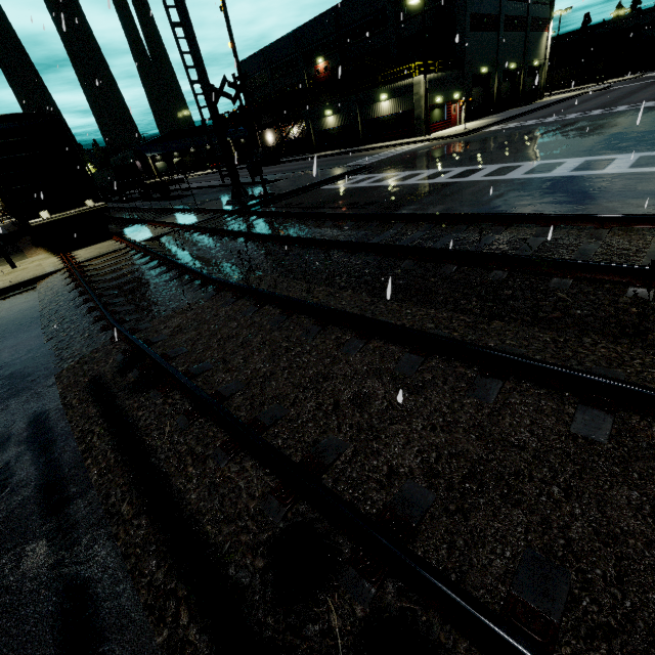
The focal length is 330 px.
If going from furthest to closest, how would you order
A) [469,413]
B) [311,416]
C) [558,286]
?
1. [558,286]
2. [311,416]
3. [469,413]

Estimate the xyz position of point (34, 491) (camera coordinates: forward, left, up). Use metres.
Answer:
(3.39, 3.04, -1.70)

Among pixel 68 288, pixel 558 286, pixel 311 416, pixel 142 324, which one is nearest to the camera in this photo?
pixel 311 416

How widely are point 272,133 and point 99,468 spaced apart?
66.4 m

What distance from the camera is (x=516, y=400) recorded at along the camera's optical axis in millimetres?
2936

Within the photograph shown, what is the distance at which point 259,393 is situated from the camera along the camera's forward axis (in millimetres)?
3789

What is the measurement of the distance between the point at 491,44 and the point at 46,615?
170ft

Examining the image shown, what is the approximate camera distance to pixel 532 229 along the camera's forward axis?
6.32 metres

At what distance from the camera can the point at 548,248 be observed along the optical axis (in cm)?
552

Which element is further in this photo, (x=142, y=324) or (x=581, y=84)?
(x=581, y=84)

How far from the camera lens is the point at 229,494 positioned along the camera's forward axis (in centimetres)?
271

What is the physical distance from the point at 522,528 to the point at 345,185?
16988mm

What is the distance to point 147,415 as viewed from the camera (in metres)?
3.88

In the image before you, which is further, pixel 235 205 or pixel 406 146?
pixel 406 146

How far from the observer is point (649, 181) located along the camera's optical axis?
8.04 m

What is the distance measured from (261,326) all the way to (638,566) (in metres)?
4.58

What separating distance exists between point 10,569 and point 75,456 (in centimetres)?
115

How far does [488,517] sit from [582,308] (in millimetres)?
3065

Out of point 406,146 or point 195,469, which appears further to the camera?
point 406,146

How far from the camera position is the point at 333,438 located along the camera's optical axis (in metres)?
3.00

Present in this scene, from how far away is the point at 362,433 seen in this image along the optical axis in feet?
9.81

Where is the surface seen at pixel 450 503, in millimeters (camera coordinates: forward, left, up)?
(2303, -867, -1234)

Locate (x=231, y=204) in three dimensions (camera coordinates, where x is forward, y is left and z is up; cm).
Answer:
(1602, 468, 603)
